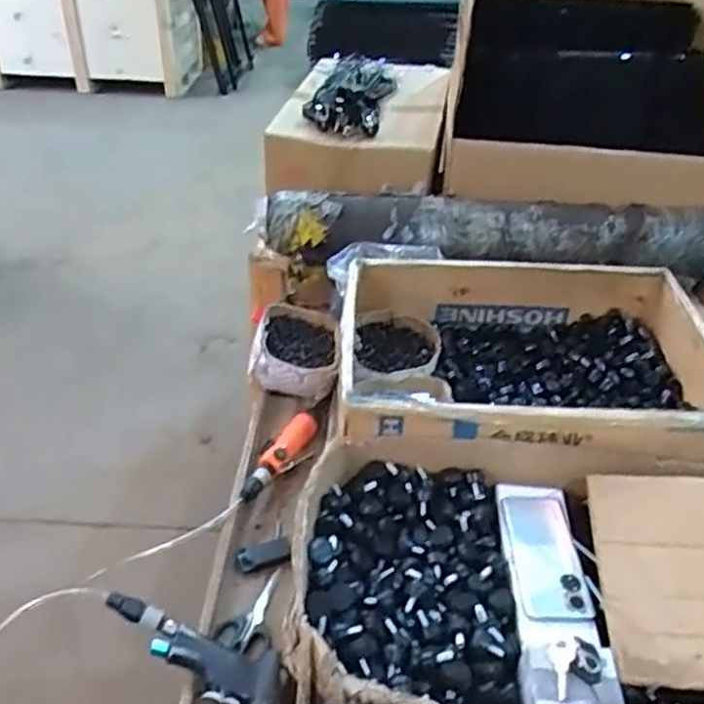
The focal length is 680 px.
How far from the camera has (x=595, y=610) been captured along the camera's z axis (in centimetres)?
74.6

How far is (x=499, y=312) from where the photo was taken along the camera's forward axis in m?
1.153

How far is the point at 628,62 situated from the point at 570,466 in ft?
3.325

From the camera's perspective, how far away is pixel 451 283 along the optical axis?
112.4 centimetres

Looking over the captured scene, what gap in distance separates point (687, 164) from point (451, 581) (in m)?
0.899

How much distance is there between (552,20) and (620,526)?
1122 mm

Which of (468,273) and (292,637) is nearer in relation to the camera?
(292,637)

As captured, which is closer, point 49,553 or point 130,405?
point 49,553

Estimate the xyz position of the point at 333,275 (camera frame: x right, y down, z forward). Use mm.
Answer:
(-32, -132, 1172)

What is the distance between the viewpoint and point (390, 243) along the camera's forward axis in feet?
3.939

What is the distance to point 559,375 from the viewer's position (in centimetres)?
108.1

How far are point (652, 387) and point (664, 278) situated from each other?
18.2cm

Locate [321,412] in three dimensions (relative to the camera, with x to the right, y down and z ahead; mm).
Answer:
(-50, 98, 1121)

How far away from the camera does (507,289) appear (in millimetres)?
1135

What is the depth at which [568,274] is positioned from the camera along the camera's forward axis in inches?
44.13

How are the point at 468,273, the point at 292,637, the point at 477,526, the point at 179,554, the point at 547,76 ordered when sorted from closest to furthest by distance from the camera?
the point at 292,637, the point at 477,526, the point at 468,273, the point at 547,76, the point at 179,554

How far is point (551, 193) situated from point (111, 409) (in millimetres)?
1466

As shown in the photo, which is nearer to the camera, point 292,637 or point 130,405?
point 292,637

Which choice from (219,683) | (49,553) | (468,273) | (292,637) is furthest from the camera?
(49,553)

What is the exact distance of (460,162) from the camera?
1269mm

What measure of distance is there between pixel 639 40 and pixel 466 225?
619 mm

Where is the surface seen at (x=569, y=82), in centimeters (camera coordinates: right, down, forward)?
(41.1, -50.9, 127.1)

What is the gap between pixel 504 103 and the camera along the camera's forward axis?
1.256 meters
